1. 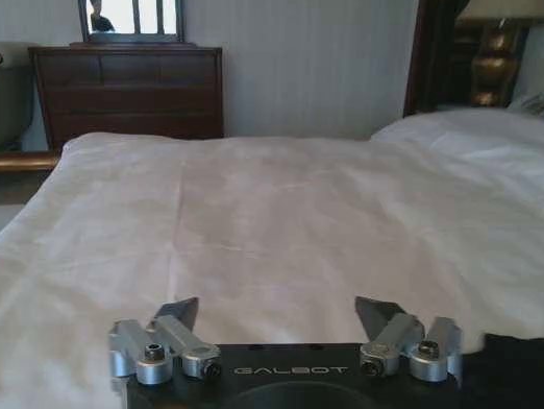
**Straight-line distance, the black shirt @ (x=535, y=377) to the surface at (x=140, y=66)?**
2.66m

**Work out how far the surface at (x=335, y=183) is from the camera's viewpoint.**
0.90m

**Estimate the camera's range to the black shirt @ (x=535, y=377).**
0.38m

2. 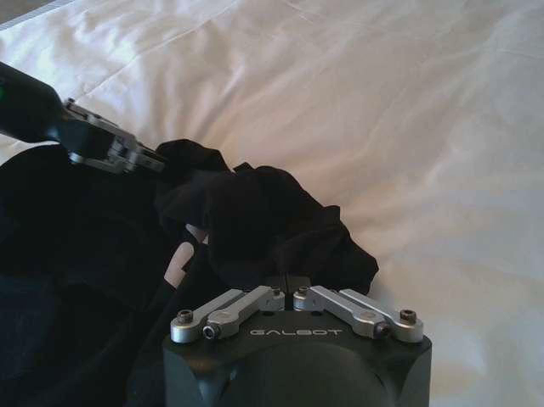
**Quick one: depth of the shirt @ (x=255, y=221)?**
0.26m

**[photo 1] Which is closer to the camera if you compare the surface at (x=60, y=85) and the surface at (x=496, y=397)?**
The surface at (x=496, y=397)

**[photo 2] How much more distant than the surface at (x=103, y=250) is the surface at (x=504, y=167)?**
0.08m

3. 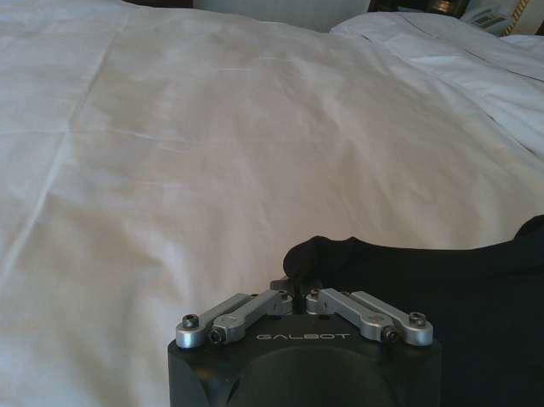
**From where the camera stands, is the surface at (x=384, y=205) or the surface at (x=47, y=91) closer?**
The surface at (x=384, y=205)

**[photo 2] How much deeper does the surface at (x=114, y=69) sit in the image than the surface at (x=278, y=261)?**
0.18m

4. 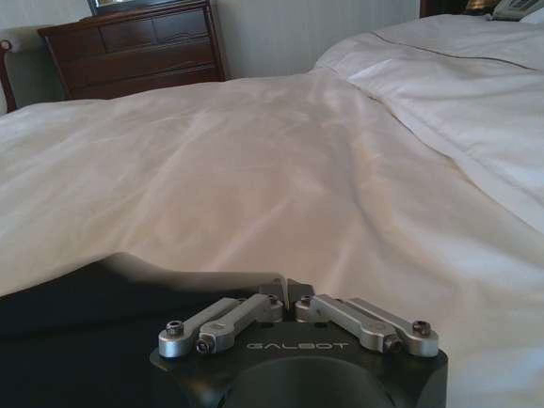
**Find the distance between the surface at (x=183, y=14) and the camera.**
2.42m

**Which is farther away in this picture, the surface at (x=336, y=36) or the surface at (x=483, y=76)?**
The surface at (x=336, y=36)

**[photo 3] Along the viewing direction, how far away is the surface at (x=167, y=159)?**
0.41m

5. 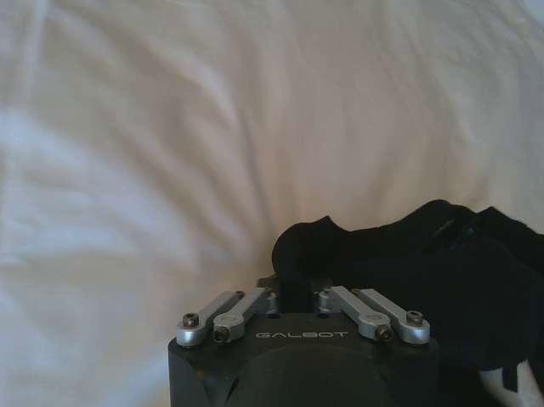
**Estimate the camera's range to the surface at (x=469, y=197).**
0.31m

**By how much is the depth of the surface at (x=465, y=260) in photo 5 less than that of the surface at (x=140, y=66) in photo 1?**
2.37m

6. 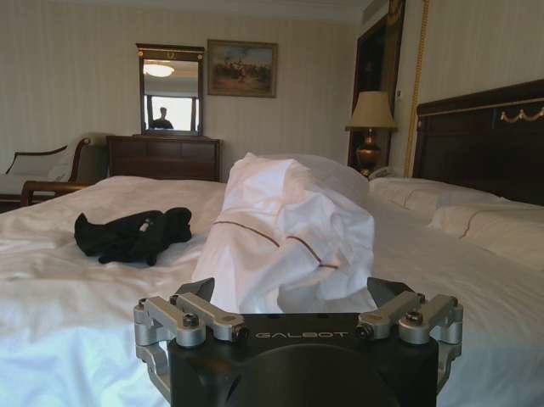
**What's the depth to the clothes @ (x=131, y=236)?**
0.86m

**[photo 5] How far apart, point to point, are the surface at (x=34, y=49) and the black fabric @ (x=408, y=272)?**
0.29m

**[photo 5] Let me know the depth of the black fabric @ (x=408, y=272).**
0.21m

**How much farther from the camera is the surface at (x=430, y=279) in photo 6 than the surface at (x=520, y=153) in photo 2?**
0.46m

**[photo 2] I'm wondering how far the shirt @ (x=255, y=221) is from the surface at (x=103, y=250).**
0.12m

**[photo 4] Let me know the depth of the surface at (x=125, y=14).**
2.41m

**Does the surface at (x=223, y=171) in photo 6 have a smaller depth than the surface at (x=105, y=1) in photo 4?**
No

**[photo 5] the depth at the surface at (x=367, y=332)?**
0.12m

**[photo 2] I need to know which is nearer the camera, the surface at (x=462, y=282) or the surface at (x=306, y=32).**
The surface at (x=462, y=282)

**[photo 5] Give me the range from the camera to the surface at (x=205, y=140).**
0.23m

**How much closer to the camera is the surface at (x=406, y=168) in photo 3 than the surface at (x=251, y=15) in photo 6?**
3.32m

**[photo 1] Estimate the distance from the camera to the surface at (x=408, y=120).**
1.49m

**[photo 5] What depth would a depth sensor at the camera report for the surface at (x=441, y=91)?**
0.37m

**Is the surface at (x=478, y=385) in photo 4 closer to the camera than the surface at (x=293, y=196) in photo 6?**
Yes

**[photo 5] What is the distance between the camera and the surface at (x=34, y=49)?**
0.22m

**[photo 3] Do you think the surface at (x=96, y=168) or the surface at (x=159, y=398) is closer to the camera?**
The surface at (x=159, y=398)

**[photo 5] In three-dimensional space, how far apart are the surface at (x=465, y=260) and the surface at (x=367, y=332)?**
0.12m

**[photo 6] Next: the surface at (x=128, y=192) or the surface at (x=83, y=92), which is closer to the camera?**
The surface at (x=128, y=192)

